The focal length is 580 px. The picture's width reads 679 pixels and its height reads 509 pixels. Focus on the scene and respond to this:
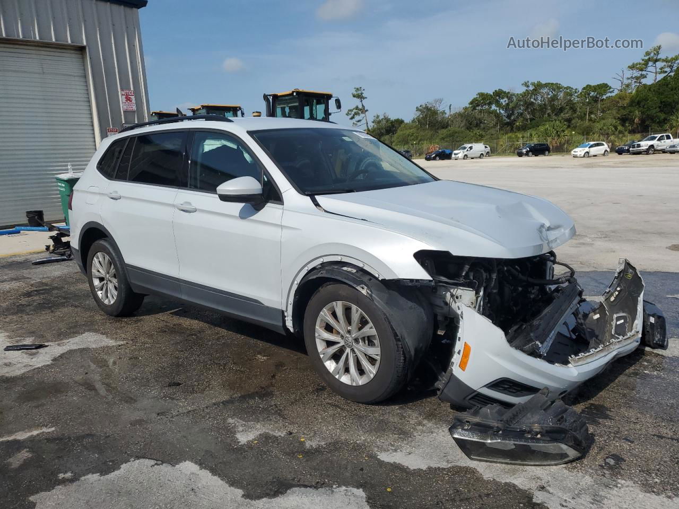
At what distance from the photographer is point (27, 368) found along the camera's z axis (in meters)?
4.55

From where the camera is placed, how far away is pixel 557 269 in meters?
7.07

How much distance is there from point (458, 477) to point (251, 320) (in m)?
1.96

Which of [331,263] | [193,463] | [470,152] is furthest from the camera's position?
[470,152]

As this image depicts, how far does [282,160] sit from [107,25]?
1126cm

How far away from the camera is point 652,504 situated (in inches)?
102

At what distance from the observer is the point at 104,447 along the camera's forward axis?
328cm

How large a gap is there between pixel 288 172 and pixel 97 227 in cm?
244

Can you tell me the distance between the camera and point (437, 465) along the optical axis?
2992 mm

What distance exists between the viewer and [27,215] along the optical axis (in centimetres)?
1173

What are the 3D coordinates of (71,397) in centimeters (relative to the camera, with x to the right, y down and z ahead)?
(-185, 99, 400)

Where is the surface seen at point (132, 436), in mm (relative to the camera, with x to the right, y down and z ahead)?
(-1214, 1067, 3398)

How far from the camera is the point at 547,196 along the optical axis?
15.8 m

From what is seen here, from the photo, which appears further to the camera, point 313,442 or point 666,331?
point 666,331

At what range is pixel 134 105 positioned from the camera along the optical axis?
13.8 m

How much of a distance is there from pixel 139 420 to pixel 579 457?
2556 millimetres

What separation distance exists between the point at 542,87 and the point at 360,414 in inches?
3300

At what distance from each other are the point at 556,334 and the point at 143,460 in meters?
2.60

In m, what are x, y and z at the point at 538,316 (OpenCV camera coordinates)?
(1.25, 0.39, 3.62)

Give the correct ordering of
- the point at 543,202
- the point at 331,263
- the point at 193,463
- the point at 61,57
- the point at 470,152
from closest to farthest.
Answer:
the point at 193,463 → the point at 331,263 → the point at 543,202 → the point at 61,57 → the point at 470,152

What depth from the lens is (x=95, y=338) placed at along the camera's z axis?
206 inches

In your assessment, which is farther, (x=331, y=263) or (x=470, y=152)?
(x=470, y=152)

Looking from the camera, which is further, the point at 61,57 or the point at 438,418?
the point at 61,57
